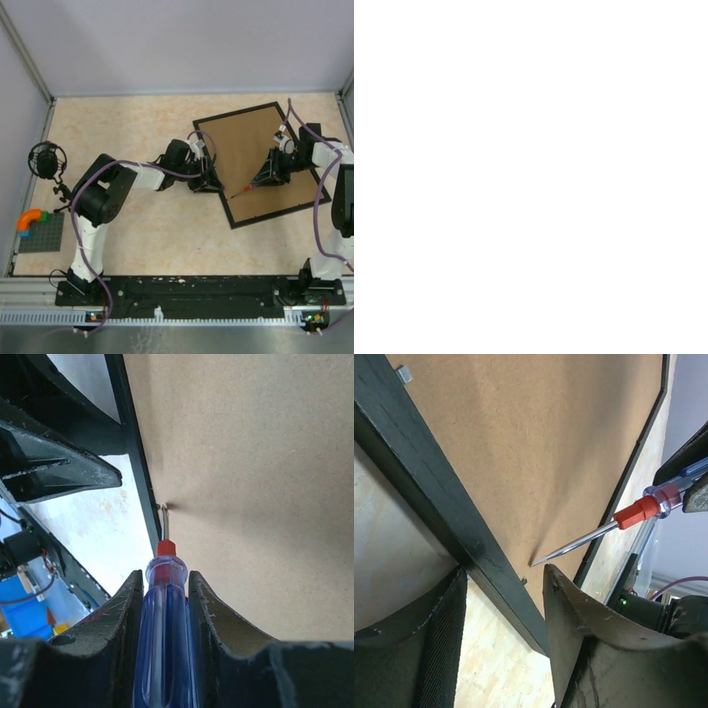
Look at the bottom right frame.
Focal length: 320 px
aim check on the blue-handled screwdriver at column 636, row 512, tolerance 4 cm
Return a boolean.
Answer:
false
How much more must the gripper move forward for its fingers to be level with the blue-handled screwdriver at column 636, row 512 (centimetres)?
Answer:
~4.3 cm
